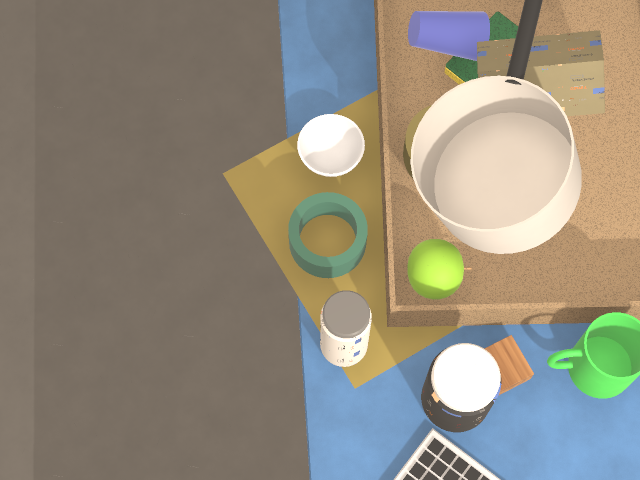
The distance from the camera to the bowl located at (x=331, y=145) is 177 cm.
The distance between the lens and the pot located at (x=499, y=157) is 168 cm.
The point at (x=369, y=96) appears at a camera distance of 180 cm.
